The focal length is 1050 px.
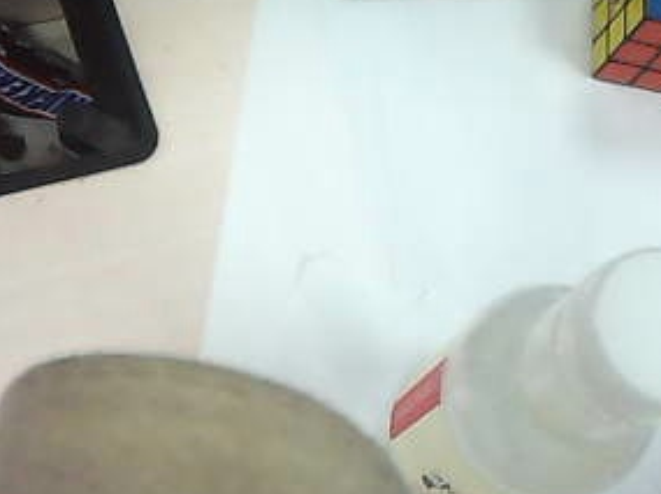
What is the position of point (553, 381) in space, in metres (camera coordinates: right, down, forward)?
(0.056, 0.034, 0.264)

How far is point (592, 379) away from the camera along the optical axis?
0.242 metres

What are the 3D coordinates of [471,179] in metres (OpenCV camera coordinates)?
(0.063, -0.030, 0.465)

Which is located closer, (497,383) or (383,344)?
(497,383)

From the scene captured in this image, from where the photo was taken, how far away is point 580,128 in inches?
19.03

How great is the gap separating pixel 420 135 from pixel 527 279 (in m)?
0.080

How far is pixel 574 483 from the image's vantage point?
294 mm

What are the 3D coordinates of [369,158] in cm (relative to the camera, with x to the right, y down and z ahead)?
(1.7, -3.9, 46.0)

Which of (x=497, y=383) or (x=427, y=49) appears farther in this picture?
(x=427, y=49)

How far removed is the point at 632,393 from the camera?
0.769 ft

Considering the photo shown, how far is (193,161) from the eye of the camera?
0.445m

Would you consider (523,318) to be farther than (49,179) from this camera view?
No

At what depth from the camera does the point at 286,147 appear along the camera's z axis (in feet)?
1.492

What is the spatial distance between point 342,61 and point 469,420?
0.707ft

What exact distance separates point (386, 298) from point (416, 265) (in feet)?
0.066

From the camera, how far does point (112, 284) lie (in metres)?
0.424

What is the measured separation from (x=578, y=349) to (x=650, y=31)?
0.252m

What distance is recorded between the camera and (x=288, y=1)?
1.566 ft

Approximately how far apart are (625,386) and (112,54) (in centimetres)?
28.9

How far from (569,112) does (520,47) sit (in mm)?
39

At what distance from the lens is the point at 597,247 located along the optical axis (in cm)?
46.6
